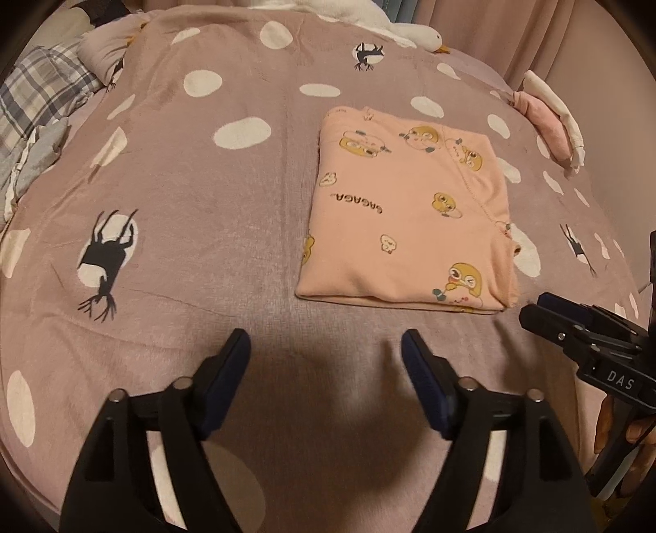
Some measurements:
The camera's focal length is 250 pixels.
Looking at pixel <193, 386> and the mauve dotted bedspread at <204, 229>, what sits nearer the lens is pixel <193, 386>.
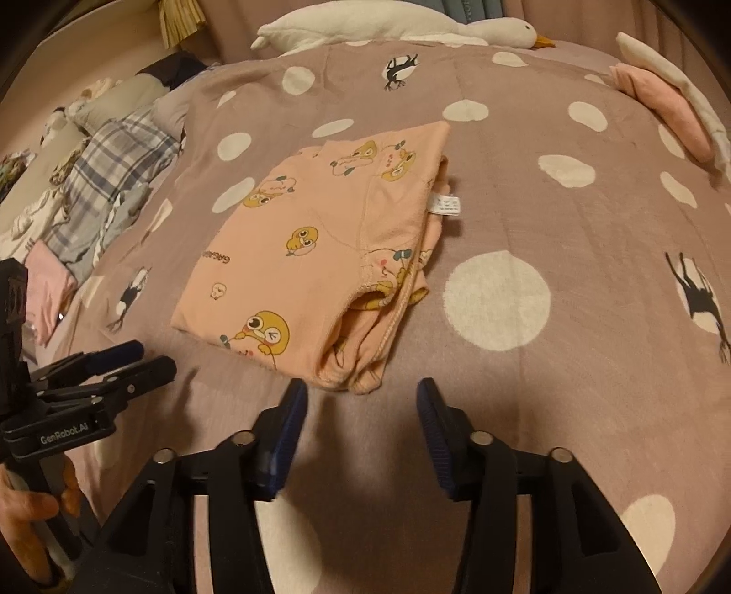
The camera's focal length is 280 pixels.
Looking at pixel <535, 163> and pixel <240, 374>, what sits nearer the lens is pixel <240, 374>.
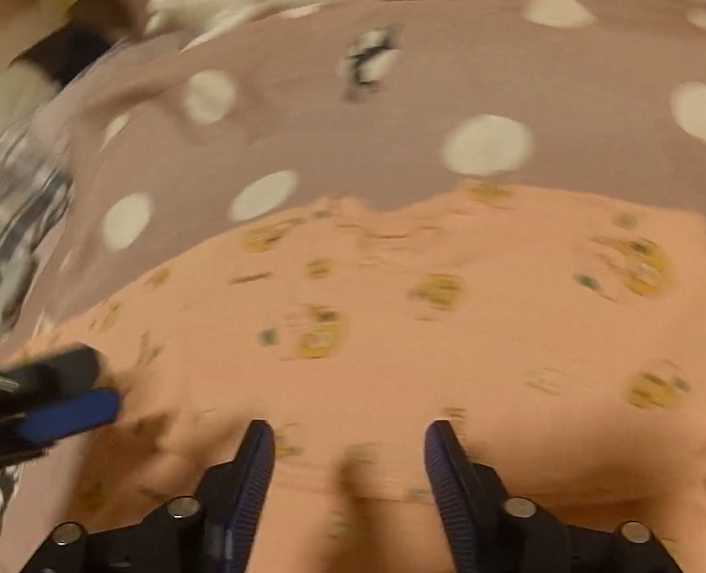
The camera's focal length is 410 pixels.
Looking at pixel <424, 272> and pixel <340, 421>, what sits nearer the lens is pixel <340, 421>.
